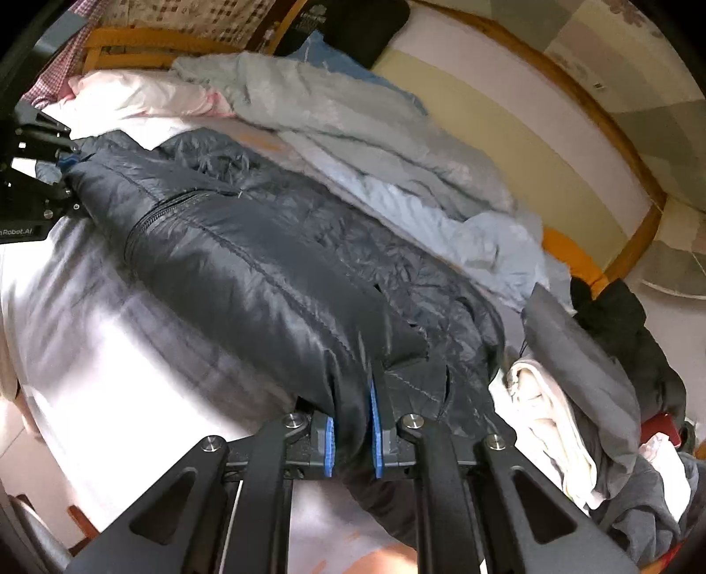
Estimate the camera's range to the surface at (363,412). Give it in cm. Roughly 9.4 cm.
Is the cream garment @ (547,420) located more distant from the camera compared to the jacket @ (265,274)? Yes.
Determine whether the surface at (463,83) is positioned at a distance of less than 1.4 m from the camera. Yes.
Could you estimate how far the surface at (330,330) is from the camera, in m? Roughly 0.104 m.
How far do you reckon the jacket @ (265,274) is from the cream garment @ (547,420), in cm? Roughly 42.0 cm.
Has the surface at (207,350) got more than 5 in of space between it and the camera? Yes.
